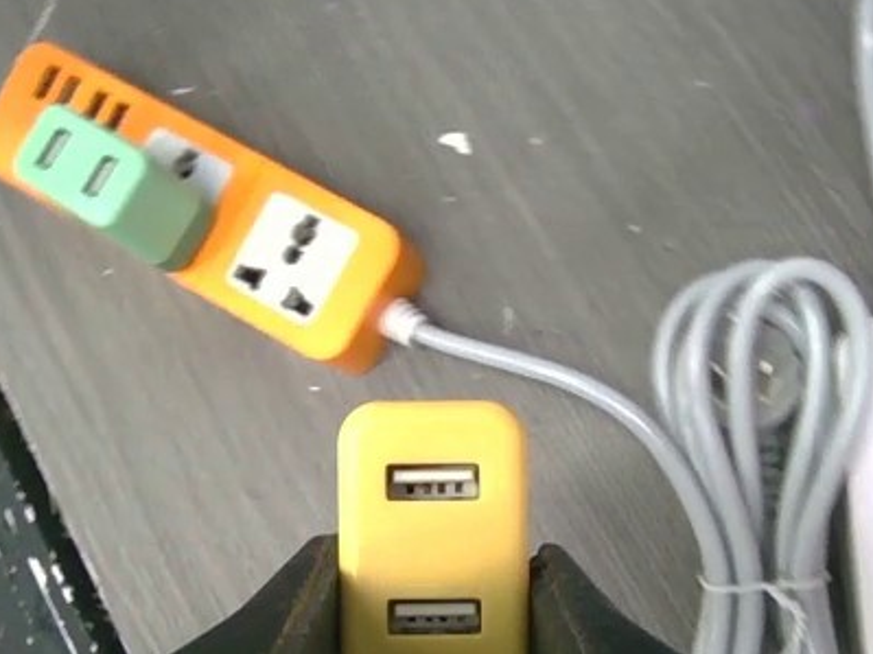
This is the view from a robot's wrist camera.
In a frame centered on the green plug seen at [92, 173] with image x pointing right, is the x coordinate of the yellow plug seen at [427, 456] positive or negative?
Positive.
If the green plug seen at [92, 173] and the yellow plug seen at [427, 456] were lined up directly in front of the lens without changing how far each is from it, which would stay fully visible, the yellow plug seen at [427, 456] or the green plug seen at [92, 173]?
The yellow plug.
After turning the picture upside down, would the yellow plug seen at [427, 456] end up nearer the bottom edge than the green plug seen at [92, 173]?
No.
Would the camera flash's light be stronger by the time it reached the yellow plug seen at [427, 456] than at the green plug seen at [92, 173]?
Yes.
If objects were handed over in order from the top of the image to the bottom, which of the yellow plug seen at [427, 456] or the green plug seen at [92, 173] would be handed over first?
The green plug.
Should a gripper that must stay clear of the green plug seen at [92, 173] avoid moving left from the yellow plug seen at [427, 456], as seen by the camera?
Yes.
